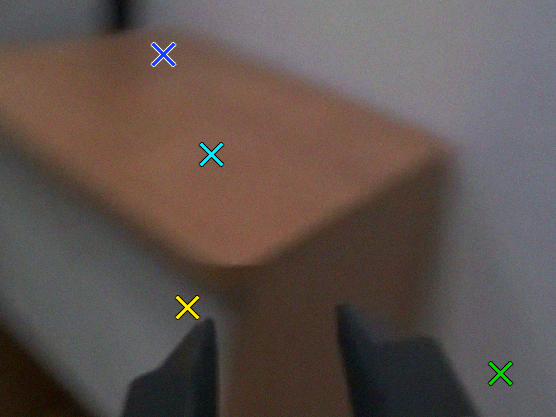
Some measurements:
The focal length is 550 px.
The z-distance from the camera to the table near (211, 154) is 410mm.
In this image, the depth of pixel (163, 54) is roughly 616mm.
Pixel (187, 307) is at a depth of 323mm.
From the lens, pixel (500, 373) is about 541mm away.
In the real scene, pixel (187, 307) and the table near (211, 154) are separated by 115mm, point to point.
